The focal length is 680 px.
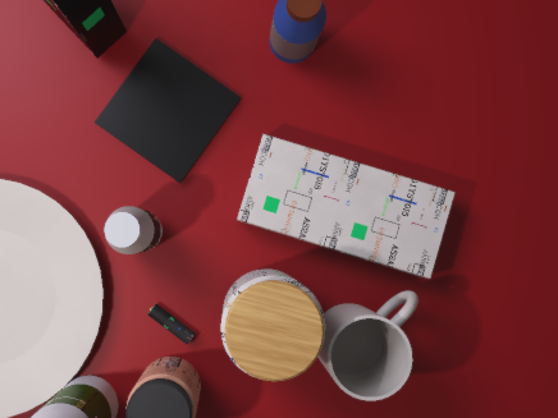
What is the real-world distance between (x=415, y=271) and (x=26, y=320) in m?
0.390

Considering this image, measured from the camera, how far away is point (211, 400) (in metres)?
0.684

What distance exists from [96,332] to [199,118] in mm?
239

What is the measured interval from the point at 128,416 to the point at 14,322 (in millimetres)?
183

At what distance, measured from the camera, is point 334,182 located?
0.663 meters

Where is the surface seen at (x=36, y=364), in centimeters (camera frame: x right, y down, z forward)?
(-24.2, 15.6, 66.3)

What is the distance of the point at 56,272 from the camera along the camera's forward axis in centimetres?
67.2

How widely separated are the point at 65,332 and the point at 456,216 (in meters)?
0.413

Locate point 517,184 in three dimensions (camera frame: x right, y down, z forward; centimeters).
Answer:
(24.5, -2.5, 71.5)

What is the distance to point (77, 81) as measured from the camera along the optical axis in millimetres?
687

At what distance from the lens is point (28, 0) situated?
0.687 m

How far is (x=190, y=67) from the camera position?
2.262 ft

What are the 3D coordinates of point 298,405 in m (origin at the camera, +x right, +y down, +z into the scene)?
(0.019, 0.198, 0.689)

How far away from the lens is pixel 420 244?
0.666m

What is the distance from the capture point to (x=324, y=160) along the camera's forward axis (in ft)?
2.176

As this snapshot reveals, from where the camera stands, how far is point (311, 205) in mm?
660
